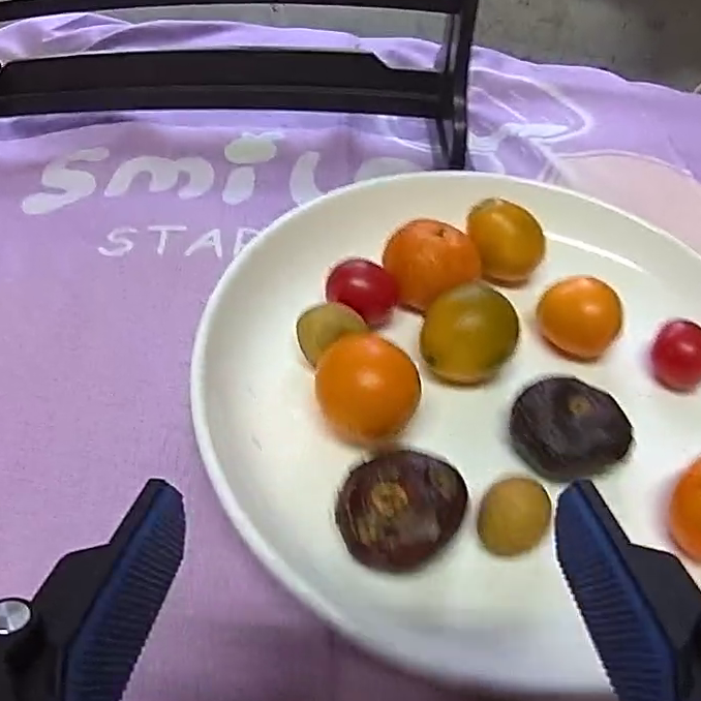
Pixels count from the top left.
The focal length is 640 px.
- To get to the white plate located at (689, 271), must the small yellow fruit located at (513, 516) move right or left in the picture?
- right
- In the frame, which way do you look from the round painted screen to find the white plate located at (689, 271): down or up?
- down
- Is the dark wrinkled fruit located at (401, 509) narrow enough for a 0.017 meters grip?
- nope
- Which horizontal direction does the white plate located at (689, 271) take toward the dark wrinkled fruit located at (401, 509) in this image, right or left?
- left
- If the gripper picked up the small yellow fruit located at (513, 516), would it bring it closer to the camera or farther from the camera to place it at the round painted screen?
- farther
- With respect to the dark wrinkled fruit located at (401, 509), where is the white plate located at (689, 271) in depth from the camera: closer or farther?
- farther
